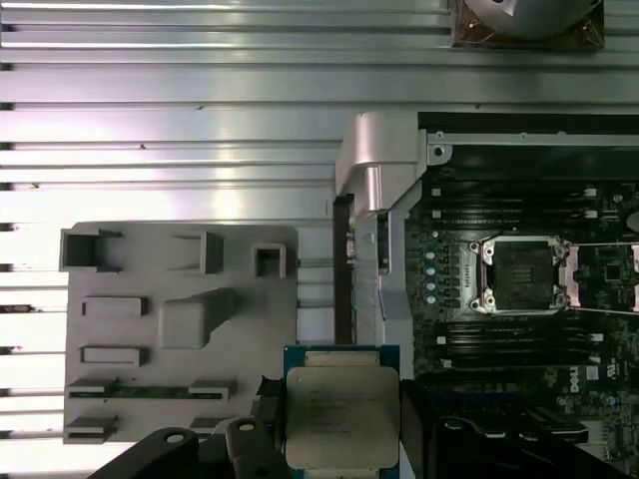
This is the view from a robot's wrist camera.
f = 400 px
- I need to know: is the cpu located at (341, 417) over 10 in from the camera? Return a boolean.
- false
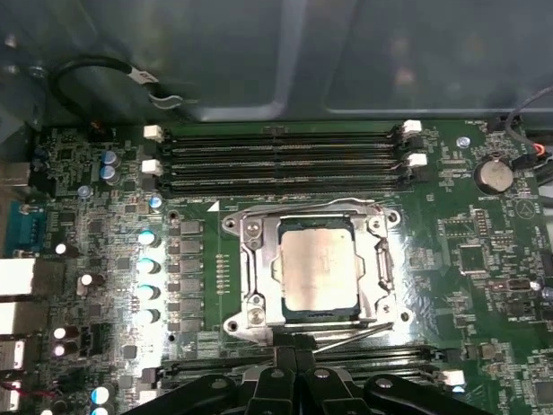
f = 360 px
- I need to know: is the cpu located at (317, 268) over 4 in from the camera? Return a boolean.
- true
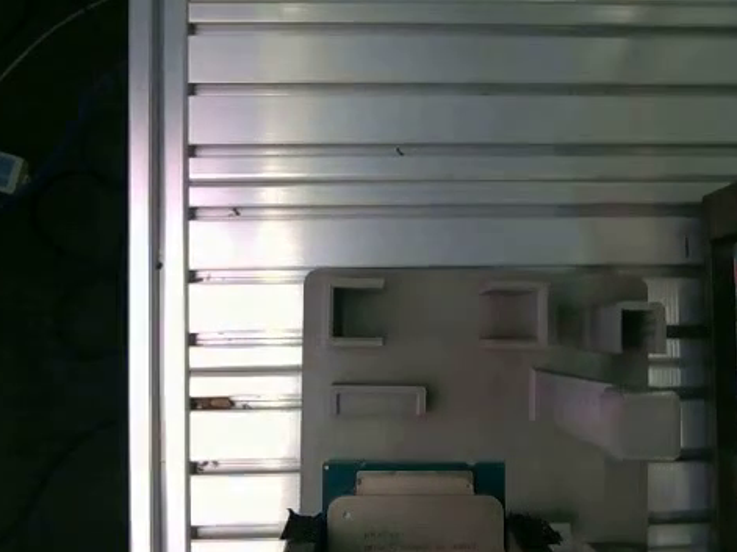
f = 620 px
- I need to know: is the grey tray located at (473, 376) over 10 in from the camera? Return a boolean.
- true
